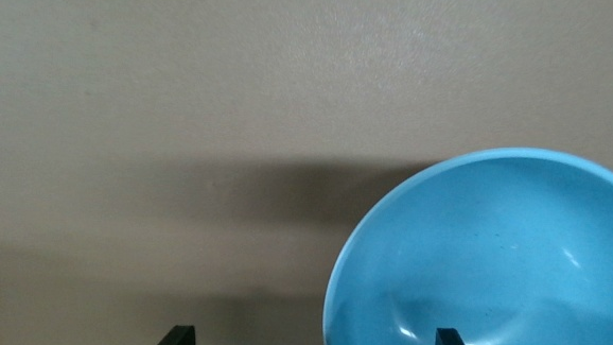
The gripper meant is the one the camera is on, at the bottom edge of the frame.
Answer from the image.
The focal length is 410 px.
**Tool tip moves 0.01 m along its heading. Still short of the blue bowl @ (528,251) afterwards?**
yes

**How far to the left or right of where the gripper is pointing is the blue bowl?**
right 0.095 m

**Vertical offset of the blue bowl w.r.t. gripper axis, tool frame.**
up 0.029 m

